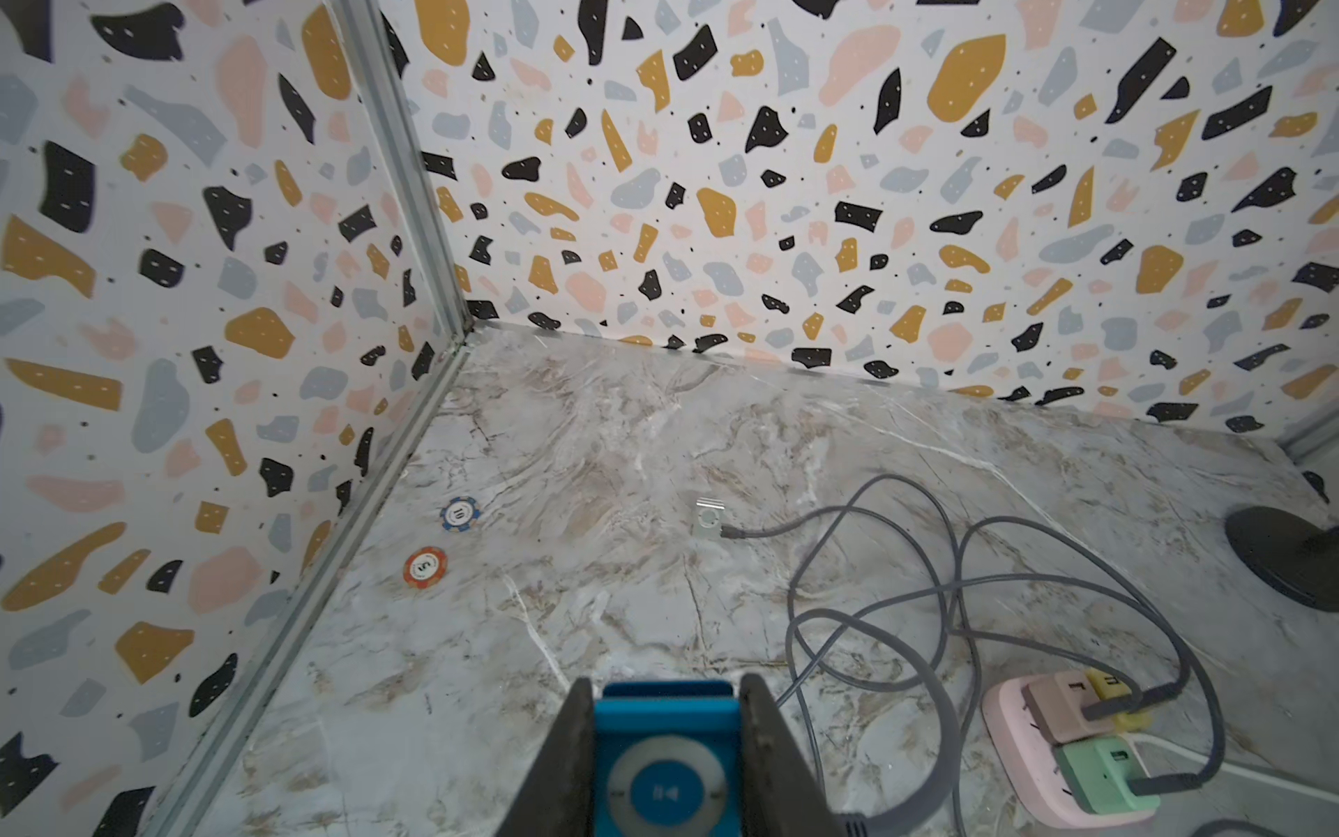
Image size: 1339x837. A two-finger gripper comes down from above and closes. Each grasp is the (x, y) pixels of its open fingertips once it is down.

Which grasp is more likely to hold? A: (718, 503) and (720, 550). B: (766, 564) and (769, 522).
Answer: A

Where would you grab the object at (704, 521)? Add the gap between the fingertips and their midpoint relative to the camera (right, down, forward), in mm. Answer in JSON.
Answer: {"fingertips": [[681, 518], [755, 523]], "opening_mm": 79, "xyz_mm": [61, 86, 502]}

